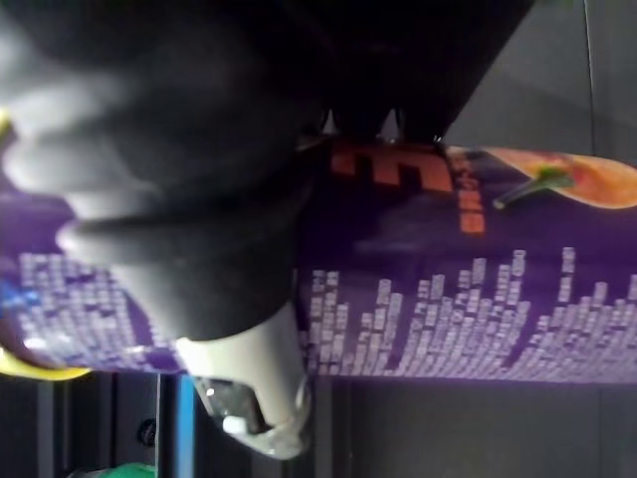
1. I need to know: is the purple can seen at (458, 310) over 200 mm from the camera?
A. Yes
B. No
B
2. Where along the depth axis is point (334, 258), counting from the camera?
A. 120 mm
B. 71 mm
B
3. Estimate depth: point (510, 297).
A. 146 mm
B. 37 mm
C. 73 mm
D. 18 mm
C
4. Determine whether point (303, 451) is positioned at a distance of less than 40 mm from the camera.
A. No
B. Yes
A
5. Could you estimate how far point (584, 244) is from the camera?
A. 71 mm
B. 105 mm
A
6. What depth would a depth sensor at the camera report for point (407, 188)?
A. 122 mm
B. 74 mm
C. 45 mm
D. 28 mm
B
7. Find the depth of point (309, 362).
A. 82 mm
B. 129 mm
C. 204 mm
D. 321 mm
A
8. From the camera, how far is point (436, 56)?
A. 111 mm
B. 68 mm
B
